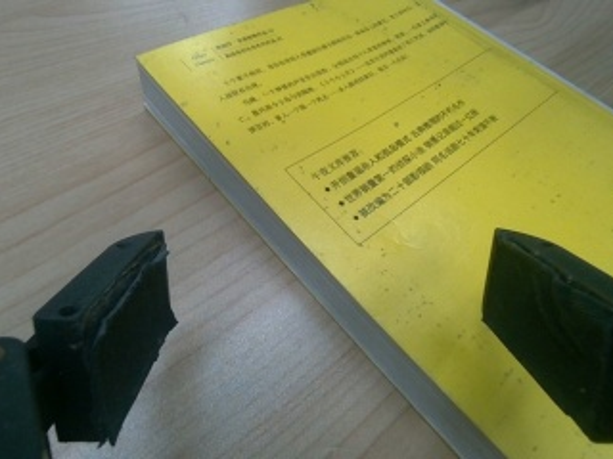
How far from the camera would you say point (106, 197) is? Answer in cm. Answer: Roughly 14.1cm
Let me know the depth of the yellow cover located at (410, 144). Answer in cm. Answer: Roughly 14.7cm
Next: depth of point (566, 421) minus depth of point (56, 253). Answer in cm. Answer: Roughly -3.9cm
